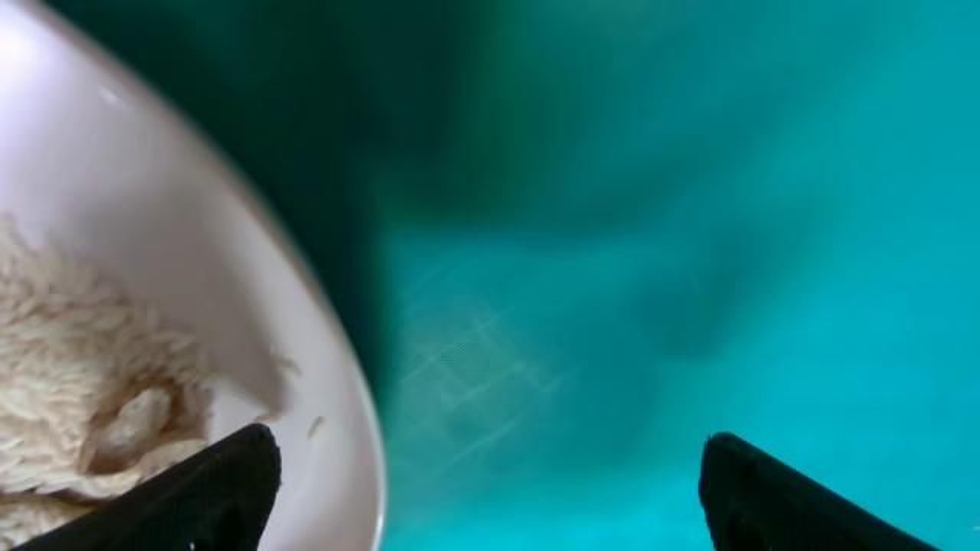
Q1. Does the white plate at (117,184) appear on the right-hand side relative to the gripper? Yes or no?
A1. no

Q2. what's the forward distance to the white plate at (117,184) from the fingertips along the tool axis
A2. 0.8 cm

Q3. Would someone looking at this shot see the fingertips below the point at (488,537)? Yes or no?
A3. no

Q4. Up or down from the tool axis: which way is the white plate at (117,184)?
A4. up

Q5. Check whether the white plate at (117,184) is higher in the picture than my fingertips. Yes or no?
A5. yes

